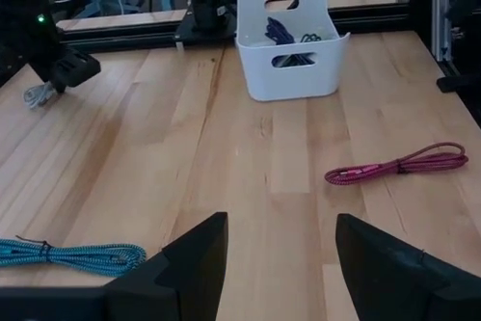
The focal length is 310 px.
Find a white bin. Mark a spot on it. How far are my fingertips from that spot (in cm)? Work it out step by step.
Where the fingertips would meet: at (287, 231), depth ≈ 11.0 cm
White bin: at (290, 77), depth ≈ 41.0 cm
Ahead = object depth - fingertip depth = 41.0 - 11.0 = 30.0 cm
Right of the fingertips ≈ 3.2 cm
Down from the fingertips ≈ -15.0 cm
Straight-line distance = √(ahead² + right² + down²) = √(30.0² + 3.2² + (-15.0)²) = 33.7 cm
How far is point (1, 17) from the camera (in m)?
0.384
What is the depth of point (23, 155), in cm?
40.8
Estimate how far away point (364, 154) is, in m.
0.349
